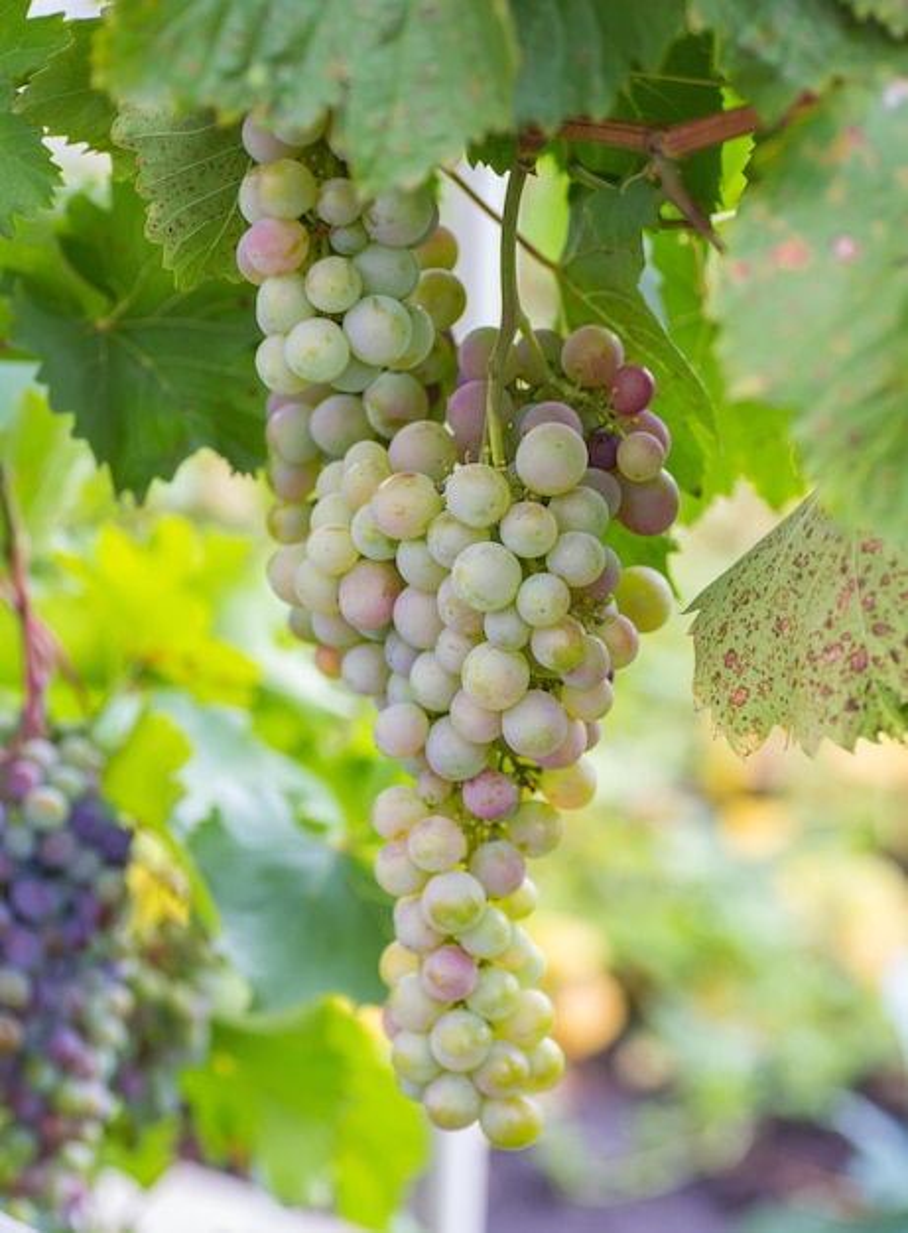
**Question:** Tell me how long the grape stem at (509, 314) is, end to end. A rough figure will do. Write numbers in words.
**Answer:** Seven centimetres.

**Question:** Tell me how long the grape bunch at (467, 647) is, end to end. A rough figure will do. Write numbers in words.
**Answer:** Twenty-three centimetres.

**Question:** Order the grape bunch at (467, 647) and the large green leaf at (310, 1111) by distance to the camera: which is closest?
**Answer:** The grape bunch.

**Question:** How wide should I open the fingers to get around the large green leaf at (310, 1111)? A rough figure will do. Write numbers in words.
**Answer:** Ten centimetres.

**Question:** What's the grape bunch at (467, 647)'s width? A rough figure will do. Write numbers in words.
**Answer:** Nine centimetres.

